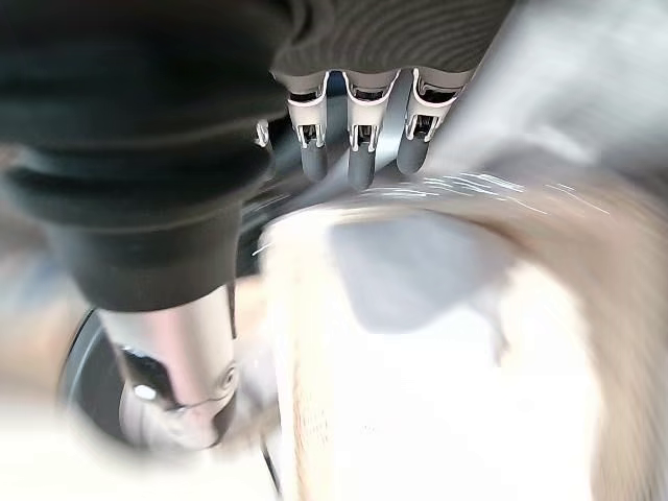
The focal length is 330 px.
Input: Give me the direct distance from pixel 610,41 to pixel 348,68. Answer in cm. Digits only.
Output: 18.7
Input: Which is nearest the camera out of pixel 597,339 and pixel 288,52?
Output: pixel 288,52
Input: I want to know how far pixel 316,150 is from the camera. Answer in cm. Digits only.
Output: 17.6
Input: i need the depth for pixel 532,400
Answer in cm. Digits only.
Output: 21.2
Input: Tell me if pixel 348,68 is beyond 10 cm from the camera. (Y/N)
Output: N
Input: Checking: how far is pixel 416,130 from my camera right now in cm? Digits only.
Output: 14.8
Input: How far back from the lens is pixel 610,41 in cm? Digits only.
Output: 16.9
